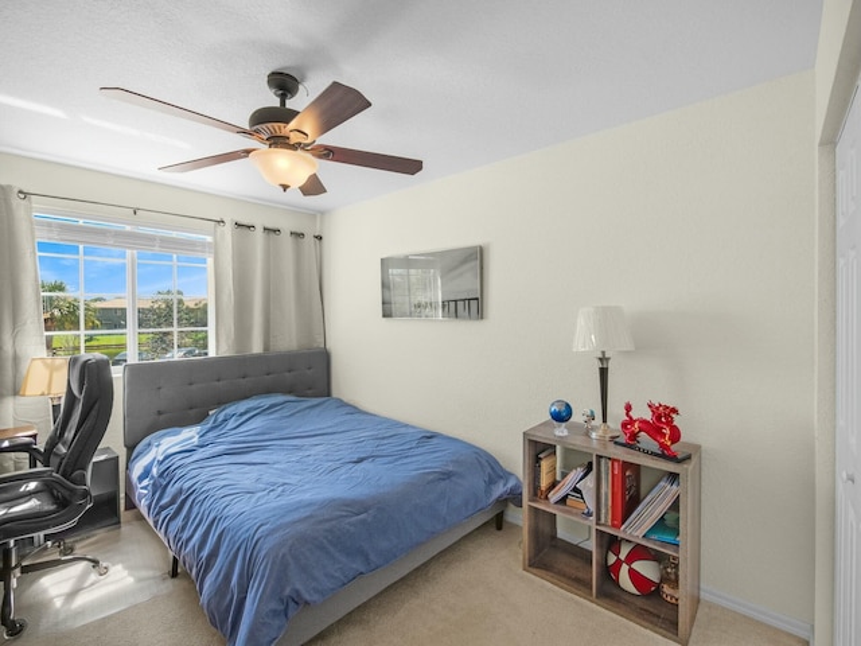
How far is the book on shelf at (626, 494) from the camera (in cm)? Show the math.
Edges: (620, 460), (620, 528)
Actual size ≈ 33.1 cm
Size in pixels = 528 - 460 = 68 px
Focal length ≈ 420 px
Distance from the camera = focal length * actual size / size in pixels = 420 * 33.1 / 68 = 204.4 cm
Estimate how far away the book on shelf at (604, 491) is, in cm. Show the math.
Edges: (603, 457), (603, 524)
Actual size ≈ 33.3 cm
Size in pixels = 524 - 457 = 67 px
Distance from the camera = focal length * actual size / size in pixels = 420 * 33.3 / 67 = 208.7 cm
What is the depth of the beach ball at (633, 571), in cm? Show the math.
Edges: (633, 542), (633, 595)
Actual size ≈ 25.9 cm
Size in pixels = 595 - 542 = 53 px
Distance from the camera = focal length * actual size / size in pixels = 420 * 25.9 / 53 = 205.2 cm
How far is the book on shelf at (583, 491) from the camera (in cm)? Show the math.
Edges: (592, 471), (590, 516)
Actual size ≈ 23.8 cm
Size in pixels = sqrt((592 - 590)^2 + (516 - 471)^2) = 45 px
Distance from the camera = focal length * actual size / size in pixels = 420 * 23.8 / 45 = 222.1 cm
